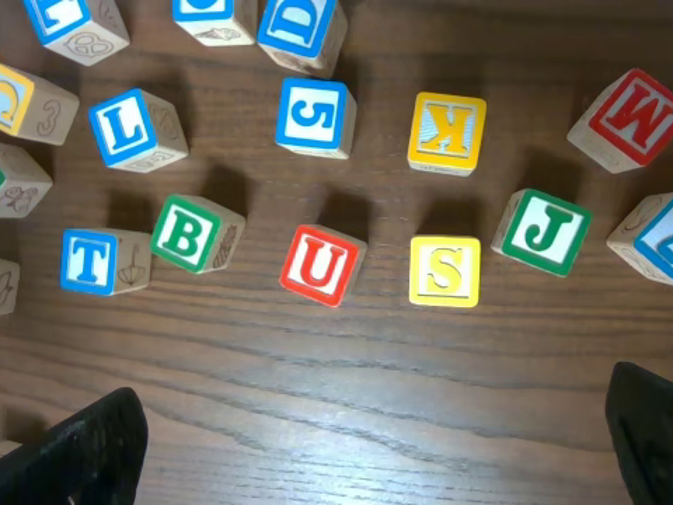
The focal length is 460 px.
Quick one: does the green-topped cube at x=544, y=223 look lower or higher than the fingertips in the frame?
Higher

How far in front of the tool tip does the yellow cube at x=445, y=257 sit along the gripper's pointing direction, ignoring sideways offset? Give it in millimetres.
107

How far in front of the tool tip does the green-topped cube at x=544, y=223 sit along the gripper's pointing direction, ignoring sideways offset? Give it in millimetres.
107

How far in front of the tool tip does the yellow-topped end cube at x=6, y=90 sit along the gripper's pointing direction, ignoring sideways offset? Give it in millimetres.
165

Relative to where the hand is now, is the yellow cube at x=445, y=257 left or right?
right

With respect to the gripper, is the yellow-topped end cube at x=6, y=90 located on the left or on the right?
left

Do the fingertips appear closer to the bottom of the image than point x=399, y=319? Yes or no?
Yes

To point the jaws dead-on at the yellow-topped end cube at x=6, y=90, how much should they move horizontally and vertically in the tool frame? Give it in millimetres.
left 179, up 50

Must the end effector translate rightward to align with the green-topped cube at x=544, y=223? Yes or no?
Yes

